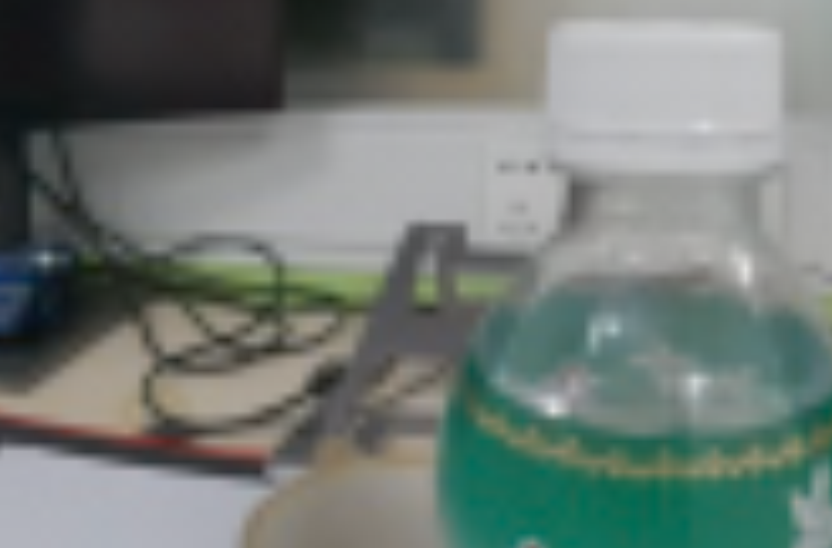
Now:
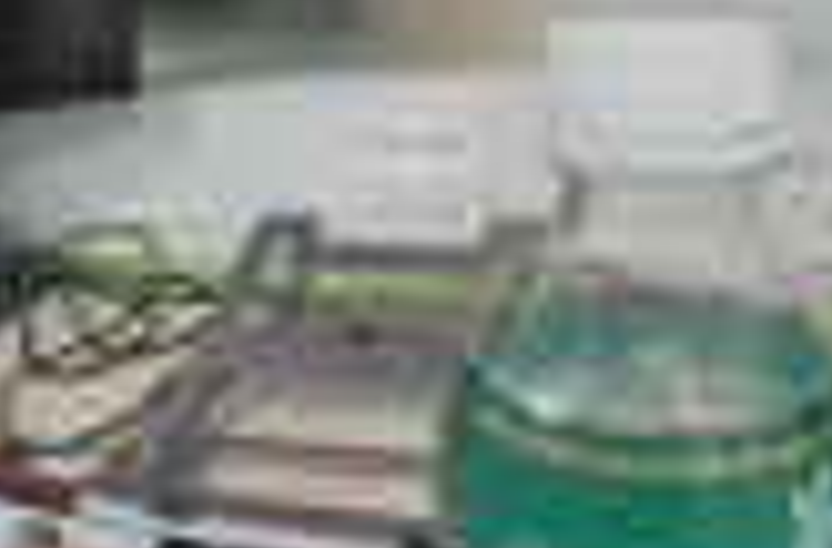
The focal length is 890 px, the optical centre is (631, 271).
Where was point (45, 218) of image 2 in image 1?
[159, 228]
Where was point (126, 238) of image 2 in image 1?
[243, 250]
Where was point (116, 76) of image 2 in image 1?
[262, 90]
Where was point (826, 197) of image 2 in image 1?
out of view
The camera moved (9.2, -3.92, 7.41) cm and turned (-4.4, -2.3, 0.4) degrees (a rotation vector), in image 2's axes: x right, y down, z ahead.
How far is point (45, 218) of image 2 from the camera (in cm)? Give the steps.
In image 1: (159, 228)
Lens distortion: too large to triangulate
Estimated depth ≈ 55.3 cm
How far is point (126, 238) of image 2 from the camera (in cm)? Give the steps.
In image 1: (243, 250)
Lens distortion: too large to triangulate
Estimated depth ≈ 55.4 cm
